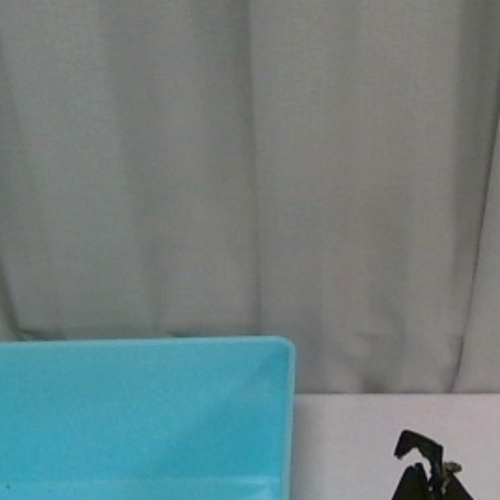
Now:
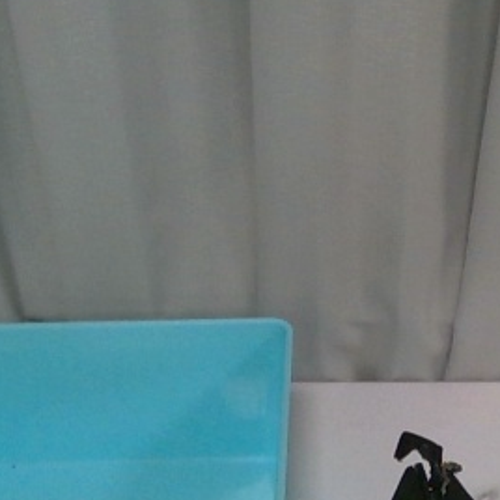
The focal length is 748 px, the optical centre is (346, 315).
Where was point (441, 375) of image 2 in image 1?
[450, 387]
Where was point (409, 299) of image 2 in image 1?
[418, 311]
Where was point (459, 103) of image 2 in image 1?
[472, 110]
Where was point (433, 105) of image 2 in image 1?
[444, 112]
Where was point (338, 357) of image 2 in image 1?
[344, 369]
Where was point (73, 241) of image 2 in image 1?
[67, 253]
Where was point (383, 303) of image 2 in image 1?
[390, 315]
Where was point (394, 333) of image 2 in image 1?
[402, 345]
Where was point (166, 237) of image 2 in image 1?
[165, 249]
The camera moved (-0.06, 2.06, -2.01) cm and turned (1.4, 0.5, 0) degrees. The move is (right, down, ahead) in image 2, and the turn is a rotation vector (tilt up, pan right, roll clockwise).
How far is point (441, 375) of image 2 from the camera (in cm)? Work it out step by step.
Match in image 1: (450, 387)
Lens distortion: small
Corrected for the turn = (450, 387) rotated by (-1.4, -0.5, 0) degrees = (444, 405)
Shift in y = 405 - 375 = 30 px
Pixels from centre = 405 - 315 = 90 px
Depth = (focal length * move down - pixels from centre * move ahead) / shift = (748 * 2.06 - 90 * (-2.01)) / 30 = (1540.88 - (-180.9)) / 30 = 1721.78 / 30 = 57.4 cm
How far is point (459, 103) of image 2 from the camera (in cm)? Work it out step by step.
Match in image 1: (472, 110)
Lens distortion: small
Corrected for the turn = (472, 110) rotated by (-1.4, -0.5, 0) degrees = (465, 130)
Shift in y = 130 - 103 = 27 px
Pixels from centre = 130 - 315 = -185 px
Depth = (focal length * move down - pixels from centre * move ahead) / shift = (748 * 2.06 - (-185) * (-2.01)) / 27 = (1540.88 - 371.85) / 27 = 1169.03 / 27 = 43.3 cm
